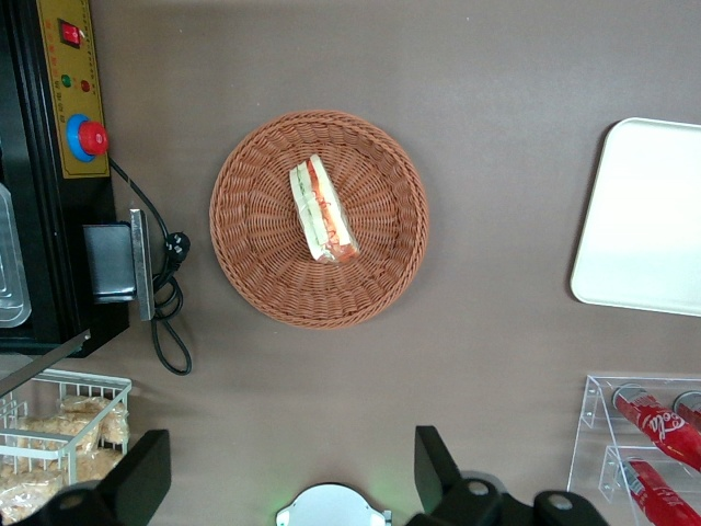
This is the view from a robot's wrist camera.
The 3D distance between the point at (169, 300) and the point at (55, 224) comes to 18.7 cm.
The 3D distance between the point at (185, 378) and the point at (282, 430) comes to 17.7 cm.
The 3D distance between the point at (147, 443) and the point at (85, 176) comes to 52.7 cm.
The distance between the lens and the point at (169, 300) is 63.9 cm.
